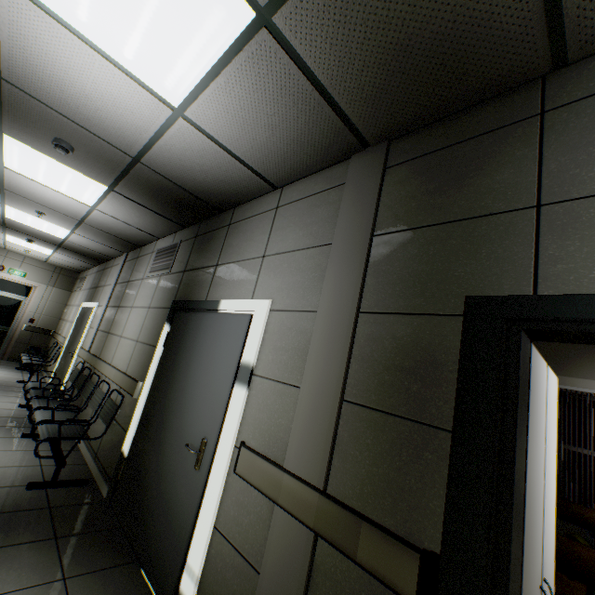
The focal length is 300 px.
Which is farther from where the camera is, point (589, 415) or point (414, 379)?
point (589, 415)

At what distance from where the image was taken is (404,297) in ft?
5.03

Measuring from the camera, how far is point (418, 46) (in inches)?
55.2

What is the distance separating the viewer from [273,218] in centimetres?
269

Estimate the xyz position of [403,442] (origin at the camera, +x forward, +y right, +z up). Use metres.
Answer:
(1.31, 0.47, -0.64)

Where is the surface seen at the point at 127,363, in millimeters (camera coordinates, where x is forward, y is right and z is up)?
(4074, -2324, -910)

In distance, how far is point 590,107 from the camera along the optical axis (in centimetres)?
124

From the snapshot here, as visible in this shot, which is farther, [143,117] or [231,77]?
[143,117]

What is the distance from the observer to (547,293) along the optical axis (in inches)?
44.6

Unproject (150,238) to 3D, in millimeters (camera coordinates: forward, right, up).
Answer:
(5039, -2496, 1000)

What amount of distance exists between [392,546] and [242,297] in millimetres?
1953

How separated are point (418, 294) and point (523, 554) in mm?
1204

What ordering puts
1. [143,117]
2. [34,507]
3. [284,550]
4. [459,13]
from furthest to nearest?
[34,507] > [143,117] > [284,550] > [459,13]

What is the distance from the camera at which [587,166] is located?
1178 millimetres

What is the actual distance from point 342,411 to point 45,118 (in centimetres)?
339

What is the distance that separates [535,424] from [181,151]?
10.3 ft

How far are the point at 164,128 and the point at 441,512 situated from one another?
2967 millimetres

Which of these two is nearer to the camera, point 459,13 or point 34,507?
point 459,13

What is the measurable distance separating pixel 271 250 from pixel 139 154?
5.21ft

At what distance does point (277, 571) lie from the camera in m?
1.49

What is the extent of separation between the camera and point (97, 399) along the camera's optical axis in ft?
13.8

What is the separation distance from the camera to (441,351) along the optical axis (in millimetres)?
1325

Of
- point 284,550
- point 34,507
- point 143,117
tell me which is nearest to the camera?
point 284,550
